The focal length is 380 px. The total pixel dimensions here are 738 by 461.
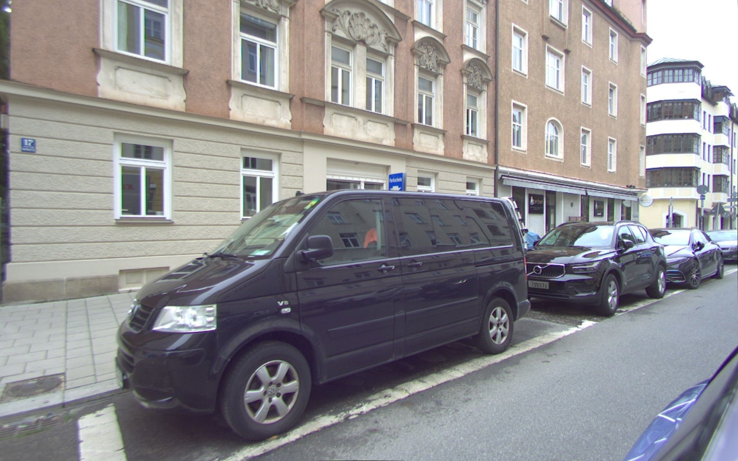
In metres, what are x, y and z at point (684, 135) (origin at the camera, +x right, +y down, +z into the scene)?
(32.47, -8.87, 38.63)

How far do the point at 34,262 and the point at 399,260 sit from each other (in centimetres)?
729

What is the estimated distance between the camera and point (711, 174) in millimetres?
40970

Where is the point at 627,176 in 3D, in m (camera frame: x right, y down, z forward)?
(17.55, -3.18, 25.39)

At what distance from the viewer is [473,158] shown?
15.2m

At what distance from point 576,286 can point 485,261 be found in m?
2.83

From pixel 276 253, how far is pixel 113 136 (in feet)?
22.8

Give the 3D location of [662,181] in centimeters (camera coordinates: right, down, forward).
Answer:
(2960, -424, 3779)

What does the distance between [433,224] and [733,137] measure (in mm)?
57780

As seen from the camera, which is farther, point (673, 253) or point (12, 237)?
point (673, 253)

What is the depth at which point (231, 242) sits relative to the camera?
4.08 m

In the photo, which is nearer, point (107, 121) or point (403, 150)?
point (107, 121)

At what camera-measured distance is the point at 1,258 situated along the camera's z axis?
22.9ft

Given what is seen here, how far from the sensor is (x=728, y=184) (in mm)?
42517

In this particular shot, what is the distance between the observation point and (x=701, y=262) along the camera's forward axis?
961 centimetres

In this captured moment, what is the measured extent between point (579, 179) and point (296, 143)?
17.0 meters

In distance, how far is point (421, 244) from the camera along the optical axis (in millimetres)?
3876

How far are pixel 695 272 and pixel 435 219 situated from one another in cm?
930

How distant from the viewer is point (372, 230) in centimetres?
404

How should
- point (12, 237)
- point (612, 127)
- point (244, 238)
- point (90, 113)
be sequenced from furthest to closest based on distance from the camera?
point (612, 127) > point (90, 113) > point (12, 237) > point (244, 238)

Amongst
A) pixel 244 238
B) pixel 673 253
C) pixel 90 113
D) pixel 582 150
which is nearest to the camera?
pixel 244 238

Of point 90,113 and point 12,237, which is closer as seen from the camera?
point 12,237

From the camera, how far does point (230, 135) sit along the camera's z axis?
9289 mm
